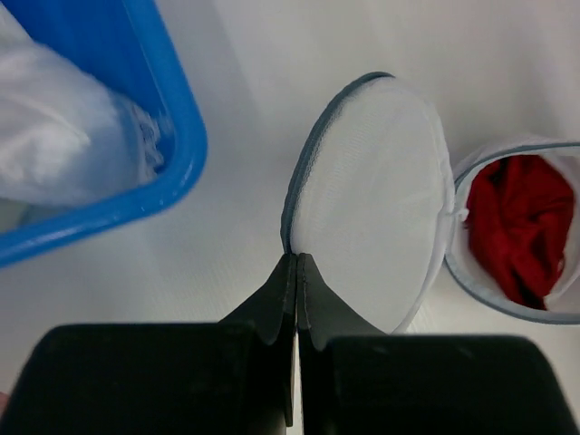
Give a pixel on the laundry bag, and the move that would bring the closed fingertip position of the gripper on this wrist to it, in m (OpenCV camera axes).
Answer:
(376, 190), offset (0.042, -0.033, 0.036)

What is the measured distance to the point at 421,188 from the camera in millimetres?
214

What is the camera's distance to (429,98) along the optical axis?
363 mm

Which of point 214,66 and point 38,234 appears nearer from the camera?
point 38,234

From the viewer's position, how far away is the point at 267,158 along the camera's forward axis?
0.331 m

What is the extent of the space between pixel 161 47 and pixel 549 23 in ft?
1.411

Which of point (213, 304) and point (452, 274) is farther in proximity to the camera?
point (452, 274)

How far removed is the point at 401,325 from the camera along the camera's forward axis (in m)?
0.229

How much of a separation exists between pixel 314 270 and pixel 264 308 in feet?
0.122

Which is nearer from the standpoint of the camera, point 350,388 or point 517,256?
point 350,388

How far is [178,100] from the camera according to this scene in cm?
19.8

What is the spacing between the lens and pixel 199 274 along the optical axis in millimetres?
314

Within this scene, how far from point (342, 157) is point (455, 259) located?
0.775 ft

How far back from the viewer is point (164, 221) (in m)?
0.312

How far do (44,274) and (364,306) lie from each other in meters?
0.266

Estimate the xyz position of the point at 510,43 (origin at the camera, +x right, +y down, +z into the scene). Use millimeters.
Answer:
(237, -192, 384)

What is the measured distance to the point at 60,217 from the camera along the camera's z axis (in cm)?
18.3

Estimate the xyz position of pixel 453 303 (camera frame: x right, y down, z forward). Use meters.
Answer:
(0.159, 0.085, 0.353)
